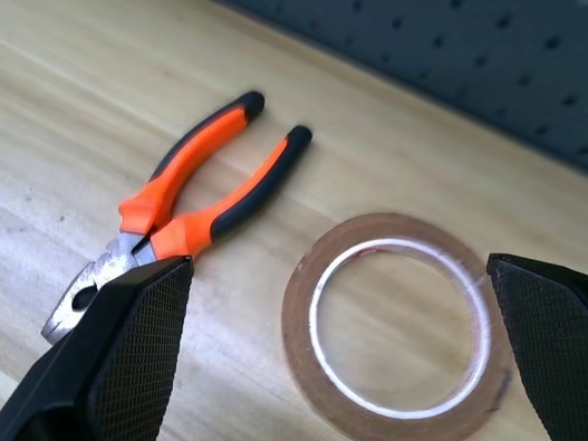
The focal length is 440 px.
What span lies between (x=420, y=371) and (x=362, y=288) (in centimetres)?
4.5

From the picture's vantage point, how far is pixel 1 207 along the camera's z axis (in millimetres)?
212

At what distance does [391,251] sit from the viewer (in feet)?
0.710

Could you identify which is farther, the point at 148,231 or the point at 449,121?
the point at 449,121

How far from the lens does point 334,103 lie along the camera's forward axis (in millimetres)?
251

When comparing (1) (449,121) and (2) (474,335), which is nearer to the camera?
(2) (474,335)

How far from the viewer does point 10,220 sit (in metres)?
0.210

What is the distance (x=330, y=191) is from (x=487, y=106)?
102 mm

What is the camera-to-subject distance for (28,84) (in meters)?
0.241

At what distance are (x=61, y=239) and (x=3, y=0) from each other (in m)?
0.165

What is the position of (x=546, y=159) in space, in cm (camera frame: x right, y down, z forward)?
(14.3, -3.5, 24.7)

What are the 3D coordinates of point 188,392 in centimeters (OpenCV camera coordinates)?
(-4.5, 7.3, 18.5)

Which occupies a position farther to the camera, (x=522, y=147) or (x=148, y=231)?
(x=522, y=147)

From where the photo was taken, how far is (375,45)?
24.5 cm

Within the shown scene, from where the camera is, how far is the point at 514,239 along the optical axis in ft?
0.738

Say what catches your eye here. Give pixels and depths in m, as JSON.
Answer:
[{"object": "pliers", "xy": [196, 229], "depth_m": 0.203}]

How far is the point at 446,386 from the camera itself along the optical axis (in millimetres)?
192

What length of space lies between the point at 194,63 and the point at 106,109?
0.057 metres
